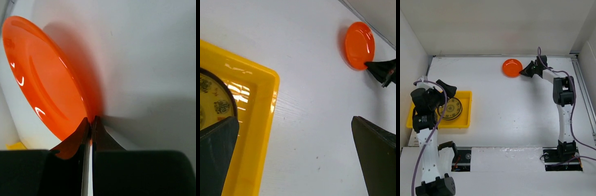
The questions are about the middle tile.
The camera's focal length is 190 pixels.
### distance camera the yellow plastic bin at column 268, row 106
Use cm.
I'd say 34.6 centimeters.

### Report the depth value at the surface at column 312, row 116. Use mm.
The depth is 470 millimeters.

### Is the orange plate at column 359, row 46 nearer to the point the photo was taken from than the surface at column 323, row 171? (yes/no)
no

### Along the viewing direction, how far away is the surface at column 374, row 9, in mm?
Somewhere near 663 millimeters.

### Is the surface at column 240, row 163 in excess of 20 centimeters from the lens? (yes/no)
yes

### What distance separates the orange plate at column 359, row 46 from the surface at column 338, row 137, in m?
Around 0.305 meters.

